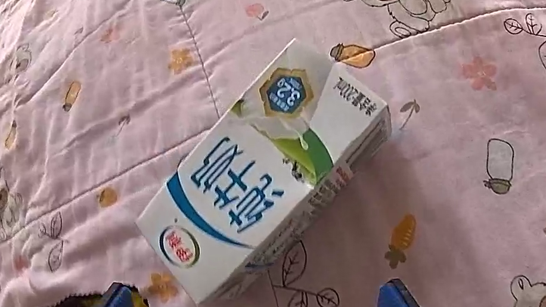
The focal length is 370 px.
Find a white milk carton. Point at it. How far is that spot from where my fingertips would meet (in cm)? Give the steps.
Where the fingertips would meet: pixel (255, 290), depth: about 12.9 cm
White milk carton: pixel (276, 158), depth: about 14.1 cm
Forward = object depth - fingertip depth = 14.1 - 12.9 = 1.2 cm
Right of the fingertips: about 0.8 cm
Down from the fingertips: about -4.8 cm
Total distance = sqrt(forward^2 + right^2 + down^2) = sqrt(1.2^2 + 0.8^2 + (-4.8)^2) = 5.0 cm
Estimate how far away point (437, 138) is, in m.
0.153
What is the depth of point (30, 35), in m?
0.276
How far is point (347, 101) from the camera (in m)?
0.132
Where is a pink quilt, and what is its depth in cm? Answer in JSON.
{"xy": [545, 194], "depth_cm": 12.9}
